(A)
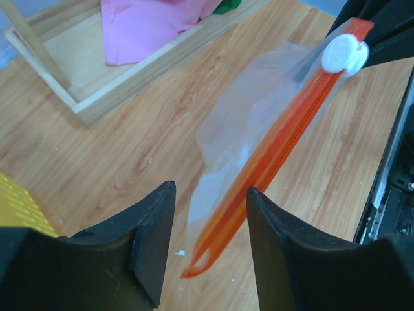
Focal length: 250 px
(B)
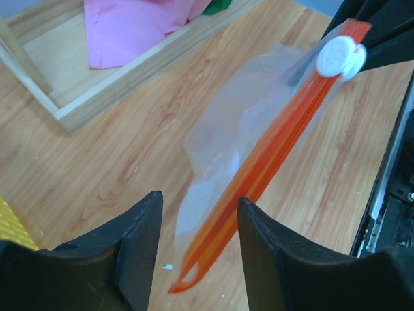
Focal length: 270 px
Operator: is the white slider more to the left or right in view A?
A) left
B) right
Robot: B)
